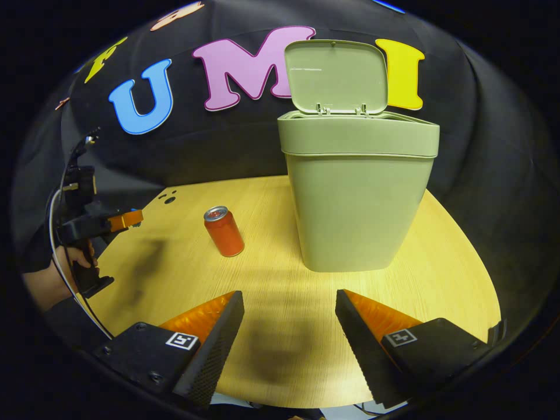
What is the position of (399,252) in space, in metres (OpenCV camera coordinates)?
(0.240, 0.096, 0.313)

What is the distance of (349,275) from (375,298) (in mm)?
72

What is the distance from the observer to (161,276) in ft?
1.173

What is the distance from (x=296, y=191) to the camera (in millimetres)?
229

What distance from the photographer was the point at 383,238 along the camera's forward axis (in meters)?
0.241

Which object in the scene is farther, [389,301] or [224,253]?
[224,253]

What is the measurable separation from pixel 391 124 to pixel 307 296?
30.5 cm

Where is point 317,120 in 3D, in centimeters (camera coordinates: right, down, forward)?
(3.4, -9.5, 15.4)

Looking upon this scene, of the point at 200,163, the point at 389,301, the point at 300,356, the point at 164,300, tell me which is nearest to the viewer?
the point at 300,356

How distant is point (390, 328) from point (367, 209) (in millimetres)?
167

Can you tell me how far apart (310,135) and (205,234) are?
41.5 centimetres

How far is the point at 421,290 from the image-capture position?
230mm

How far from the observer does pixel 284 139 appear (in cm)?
18.5

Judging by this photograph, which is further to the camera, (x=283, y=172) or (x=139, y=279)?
(x=283, y=172)

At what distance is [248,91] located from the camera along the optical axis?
42.3 centimetres

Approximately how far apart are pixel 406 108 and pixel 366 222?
46.4cm

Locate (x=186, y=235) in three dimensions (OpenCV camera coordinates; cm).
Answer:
(-26.7, 8.0, 48.3)

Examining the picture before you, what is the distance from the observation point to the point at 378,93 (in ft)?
0.841

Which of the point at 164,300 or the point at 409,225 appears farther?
the point at 164,300

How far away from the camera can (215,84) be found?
0.401 m

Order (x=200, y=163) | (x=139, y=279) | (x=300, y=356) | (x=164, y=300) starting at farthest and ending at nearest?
(x=200, y=163) → (x=139, y=279) → (x=164, y=300) → (x=300, y=356)

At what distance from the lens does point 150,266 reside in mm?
387

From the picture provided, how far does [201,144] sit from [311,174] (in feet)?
1.754
